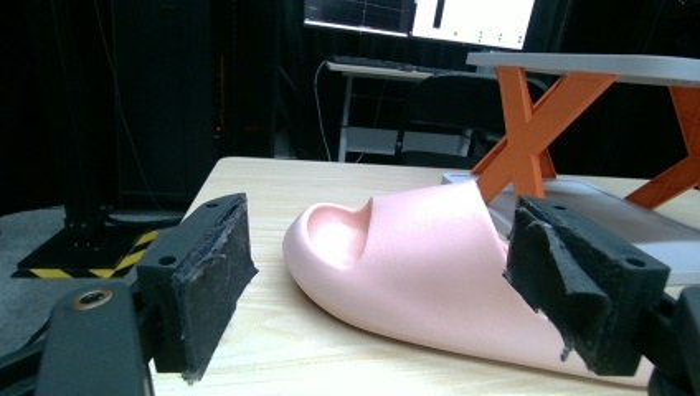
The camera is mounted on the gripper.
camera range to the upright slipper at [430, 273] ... 202 mm.
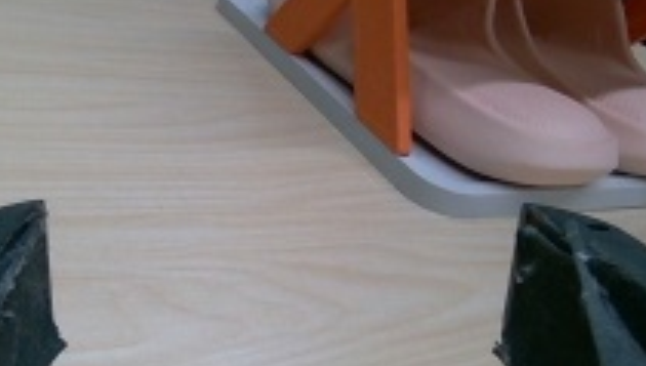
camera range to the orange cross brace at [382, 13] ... 312 mm.
